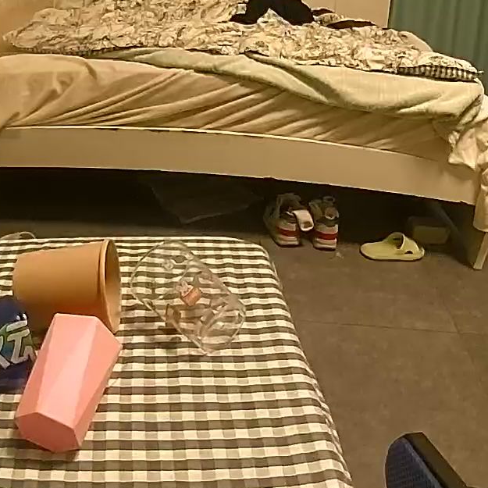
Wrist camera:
### Is the pink cup located at (77, 355) slimmer than 3.4 inches? Reply YES or NO.
YES

### Direction in the image for moving the brown paper cup located at (77, 281) to the pink cup located at (77, 355)? Answer up or down.
Down

### If the camera stays put, does the pink cup located at (77, 355) need to go right or left to end up horizontally centred?
Right

